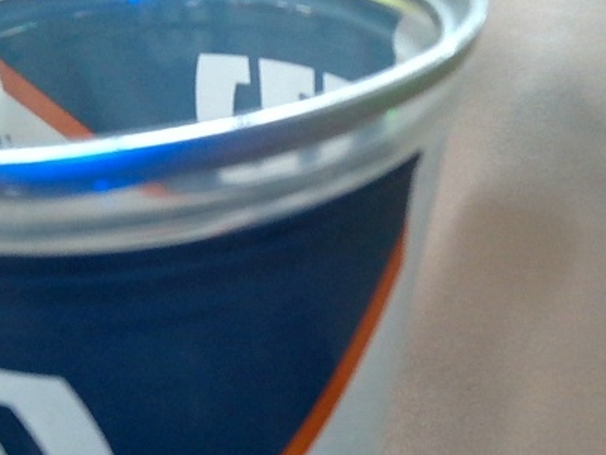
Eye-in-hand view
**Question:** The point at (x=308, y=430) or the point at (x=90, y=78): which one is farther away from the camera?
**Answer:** the point at (x=90, y=78)

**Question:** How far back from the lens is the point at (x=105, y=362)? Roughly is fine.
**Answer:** 69 millimetres

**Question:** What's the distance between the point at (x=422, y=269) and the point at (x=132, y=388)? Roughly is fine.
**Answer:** 295 millimetres

